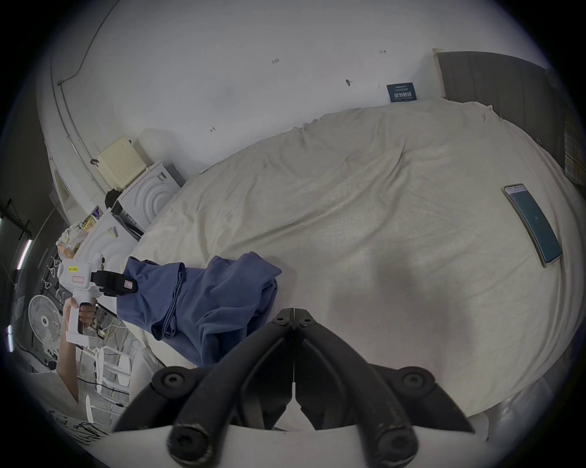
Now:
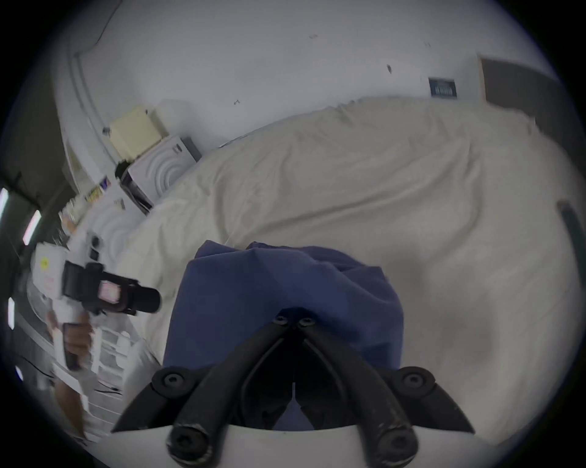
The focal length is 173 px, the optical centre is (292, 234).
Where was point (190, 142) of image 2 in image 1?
[173, 169]
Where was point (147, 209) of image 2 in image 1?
[139, 236]
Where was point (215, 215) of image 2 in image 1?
[198, 239]
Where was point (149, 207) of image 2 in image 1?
[141, 233]
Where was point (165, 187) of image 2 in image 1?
[154, 214]
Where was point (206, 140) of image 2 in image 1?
[188, 165]
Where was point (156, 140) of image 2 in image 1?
[142, 169]
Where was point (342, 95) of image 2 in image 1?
[307, 114]
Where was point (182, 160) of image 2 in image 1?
[167, 187]
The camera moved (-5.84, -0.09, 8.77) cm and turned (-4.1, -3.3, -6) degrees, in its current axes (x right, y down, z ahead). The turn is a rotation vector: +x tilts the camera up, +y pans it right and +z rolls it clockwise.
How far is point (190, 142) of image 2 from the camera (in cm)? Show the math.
Match in image 1: (173, 169)
Lens distortion: too large to triangulate
Depth ≈ 129.0 cm
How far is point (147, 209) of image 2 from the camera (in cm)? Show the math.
Match in image 1: (139, 236)
Lens distortion: too large to triangulate
Depth ≈ 96.8 cm
